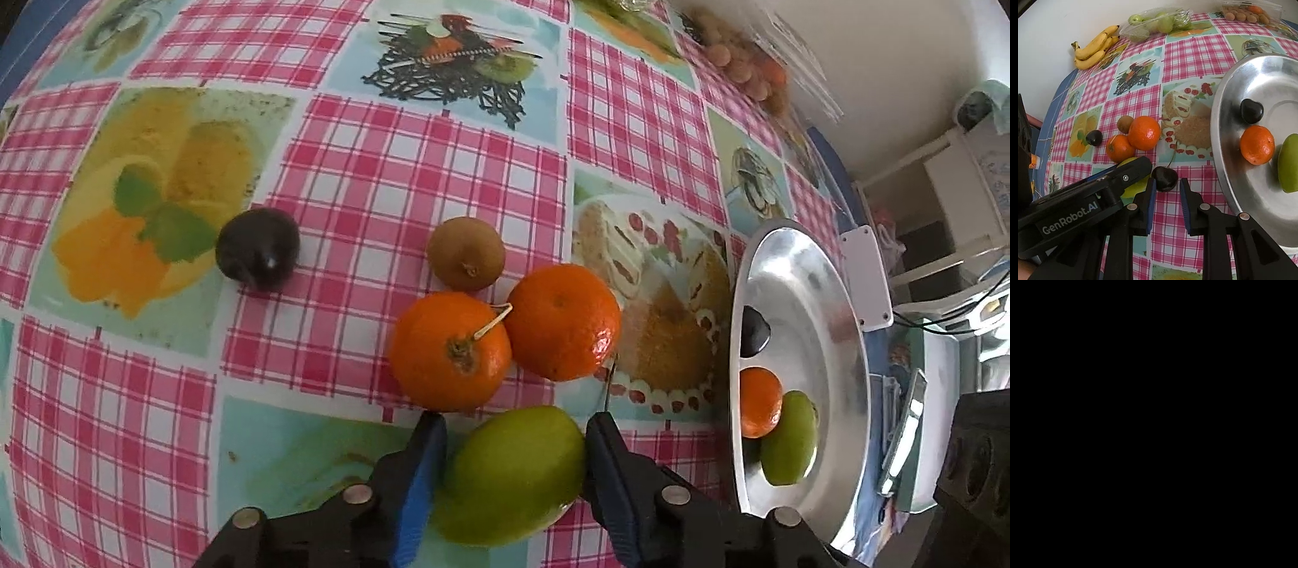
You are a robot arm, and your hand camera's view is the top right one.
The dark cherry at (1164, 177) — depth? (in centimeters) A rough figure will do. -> About 13 cm
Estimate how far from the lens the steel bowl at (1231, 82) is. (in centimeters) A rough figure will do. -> About 12 cm
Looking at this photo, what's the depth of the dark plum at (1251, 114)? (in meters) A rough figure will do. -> About 0.11 m
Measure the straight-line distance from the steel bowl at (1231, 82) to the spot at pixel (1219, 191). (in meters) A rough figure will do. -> About 0.12 m
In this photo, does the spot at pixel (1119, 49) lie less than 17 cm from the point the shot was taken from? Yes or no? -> No
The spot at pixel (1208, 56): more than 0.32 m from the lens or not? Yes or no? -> No
